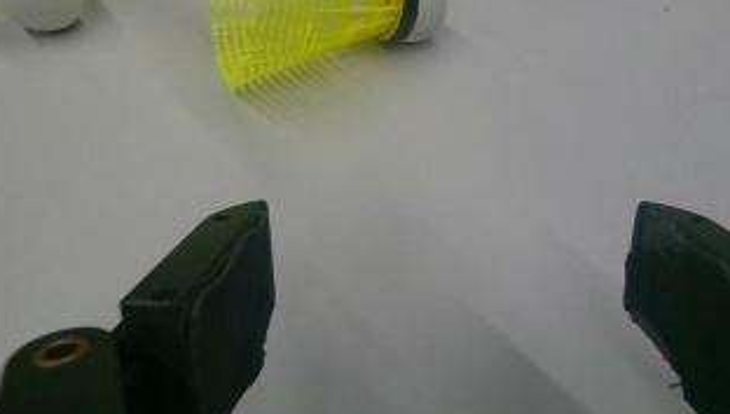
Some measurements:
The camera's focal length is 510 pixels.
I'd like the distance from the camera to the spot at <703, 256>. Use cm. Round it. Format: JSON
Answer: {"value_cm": 7}
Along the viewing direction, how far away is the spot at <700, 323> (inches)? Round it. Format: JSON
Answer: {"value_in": 3}
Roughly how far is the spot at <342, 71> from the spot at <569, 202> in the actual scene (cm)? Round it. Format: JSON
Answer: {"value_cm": 9}
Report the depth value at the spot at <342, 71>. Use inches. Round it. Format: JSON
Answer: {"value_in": 7}
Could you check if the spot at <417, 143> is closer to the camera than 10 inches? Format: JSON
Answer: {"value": true}
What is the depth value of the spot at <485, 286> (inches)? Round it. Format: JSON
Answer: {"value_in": 5}
